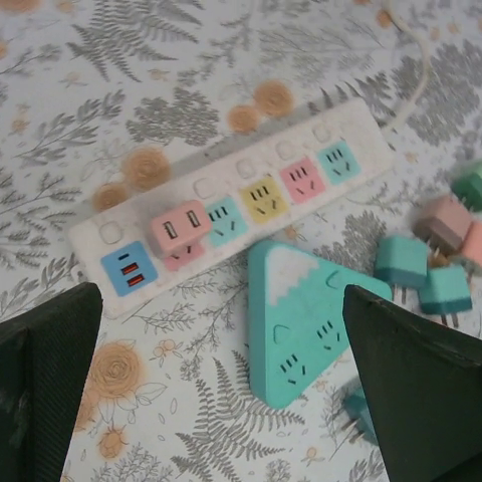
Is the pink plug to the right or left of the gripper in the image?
Left

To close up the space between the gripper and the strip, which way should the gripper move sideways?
Right

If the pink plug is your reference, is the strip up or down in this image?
Up

